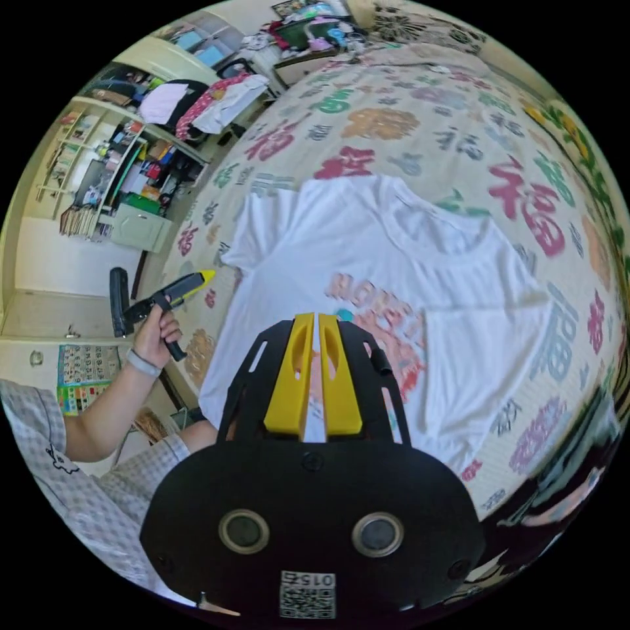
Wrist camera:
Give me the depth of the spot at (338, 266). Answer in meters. ~0.27 m
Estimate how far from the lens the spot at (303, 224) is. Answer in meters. ~0.30 m
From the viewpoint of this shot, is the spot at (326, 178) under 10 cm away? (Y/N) N
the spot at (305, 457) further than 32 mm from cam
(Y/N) Y
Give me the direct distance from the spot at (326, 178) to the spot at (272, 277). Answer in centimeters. ~22 cm
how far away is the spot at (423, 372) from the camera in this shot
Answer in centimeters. ~22 cm
